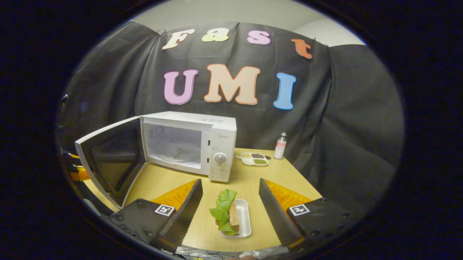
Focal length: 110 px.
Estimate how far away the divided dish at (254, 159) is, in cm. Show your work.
Real span: about 17.0 cm
Edges: (239, 158), (267, 160)
Span in the image = sqrt((267 - 239)^2 + (160 - 158)^2) = 28 px
Depth = focal length * real span / span in the image = 110 * 17.0 / 28 = 66.8 cm
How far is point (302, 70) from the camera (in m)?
0.626
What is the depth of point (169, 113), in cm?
53.3
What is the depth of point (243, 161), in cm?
62.1
